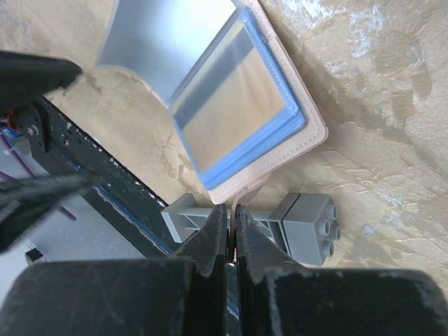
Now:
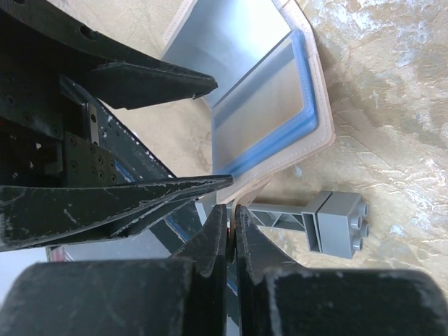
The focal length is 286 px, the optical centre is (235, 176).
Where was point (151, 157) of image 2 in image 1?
[116, 164]
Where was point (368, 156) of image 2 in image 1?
[333, 154]
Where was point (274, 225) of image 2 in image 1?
hidden
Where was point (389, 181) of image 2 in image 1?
[357, 180]
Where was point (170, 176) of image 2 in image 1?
[137, 183]
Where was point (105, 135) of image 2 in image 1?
[67, 143]
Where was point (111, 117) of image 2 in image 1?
[69, 124]
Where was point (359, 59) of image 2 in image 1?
[314, 50]
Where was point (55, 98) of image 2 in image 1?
moved
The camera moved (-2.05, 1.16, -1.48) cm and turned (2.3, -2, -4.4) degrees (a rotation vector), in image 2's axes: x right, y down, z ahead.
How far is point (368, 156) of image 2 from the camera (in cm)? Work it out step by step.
Match in image 1: (333, 154)
Lens distortion: small
With the camera's turn undone = (333, 154) rotated by (-2.3, 2, 4.4) degrees = (345, 173)
Parallax in x = 345 − 368 = -23 px
Pixels from centre = 345 − 235 = 110 px
Depth = (focal length × move right − pixels from centre × move ahead) ÷ parallax = (286 × (-2.05) − 110 × (-1.48)) ÷ (-23) = (-586.3 − (-162.8)) ÷ (-23) = -423.5 ÷ (-23) = 18.4 cm
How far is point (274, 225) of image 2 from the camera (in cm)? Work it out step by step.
Match in image 1: hidden, so can't triangulate
Depth by eye ≈ 22.3 cm
